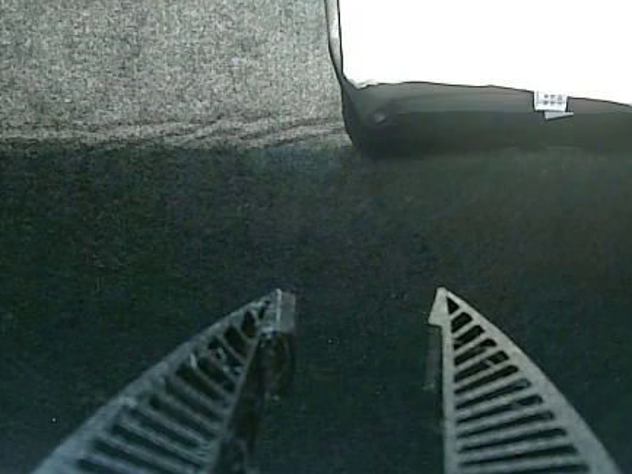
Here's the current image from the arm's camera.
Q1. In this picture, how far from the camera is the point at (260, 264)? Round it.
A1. about 31 centimetres

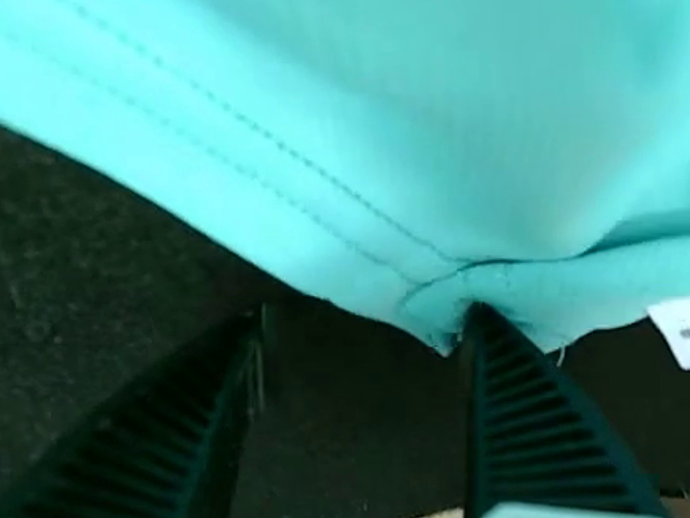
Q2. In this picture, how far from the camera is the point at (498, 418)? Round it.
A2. about 10 centimetres

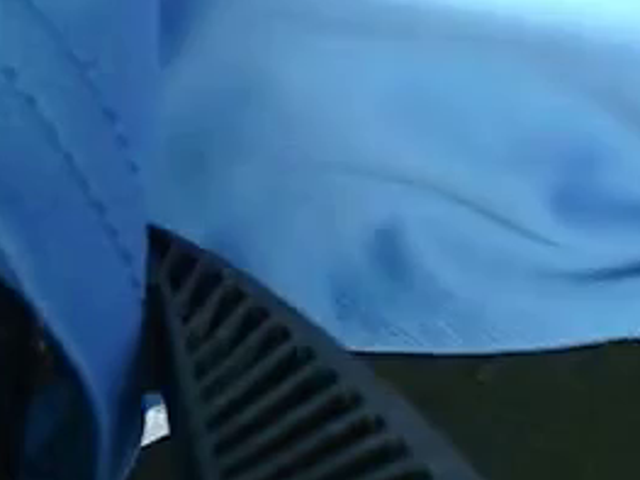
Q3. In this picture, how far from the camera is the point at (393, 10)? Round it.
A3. about 14 centimetres

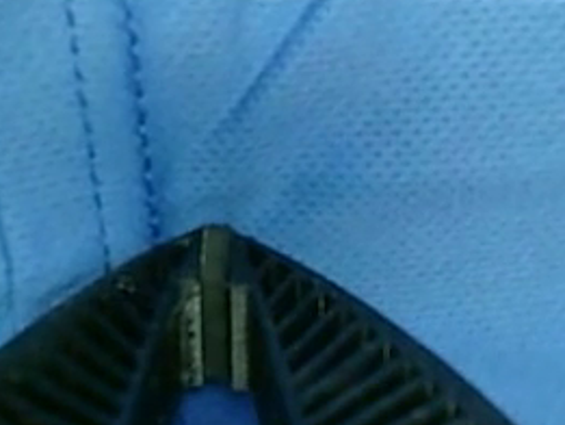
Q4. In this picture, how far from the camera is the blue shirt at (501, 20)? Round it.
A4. about 13 centimetres

